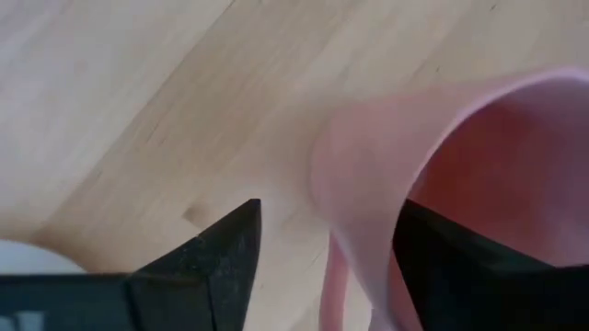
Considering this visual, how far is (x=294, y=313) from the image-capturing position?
17.4cm

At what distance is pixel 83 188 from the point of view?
0.446 feet

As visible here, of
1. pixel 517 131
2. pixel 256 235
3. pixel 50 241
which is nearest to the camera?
pixel 256 235

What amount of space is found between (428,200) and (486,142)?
39mm

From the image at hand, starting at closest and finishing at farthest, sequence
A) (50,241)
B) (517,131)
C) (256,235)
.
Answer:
(256,235) → (517,131) → (50,241)

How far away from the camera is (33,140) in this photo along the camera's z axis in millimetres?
128

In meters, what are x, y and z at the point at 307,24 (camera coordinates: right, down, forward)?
(0.007, -0.068, 0.144)

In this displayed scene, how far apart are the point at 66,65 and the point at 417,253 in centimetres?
15.4

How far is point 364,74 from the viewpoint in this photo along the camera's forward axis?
0.509ft

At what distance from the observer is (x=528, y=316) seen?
0.051m

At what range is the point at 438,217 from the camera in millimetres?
84

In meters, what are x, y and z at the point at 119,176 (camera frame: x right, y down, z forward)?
(-0.081, 0.005, 0.138)

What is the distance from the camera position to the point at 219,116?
143mm

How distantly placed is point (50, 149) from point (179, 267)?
113mm

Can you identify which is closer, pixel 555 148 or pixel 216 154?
pixel 555 148

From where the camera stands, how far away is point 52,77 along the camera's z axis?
0.411ft

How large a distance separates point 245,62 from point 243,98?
0.66 inches

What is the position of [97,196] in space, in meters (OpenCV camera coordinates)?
(-0.092, 0.015, 0.138)

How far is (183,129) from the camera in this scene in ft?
0.462

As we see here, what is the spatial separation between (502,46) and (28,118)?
0.801ft

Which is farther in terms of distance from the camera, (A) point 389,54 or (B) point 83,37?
(A) point 389,54

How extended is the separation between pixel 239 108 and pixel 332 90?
1.90 inches
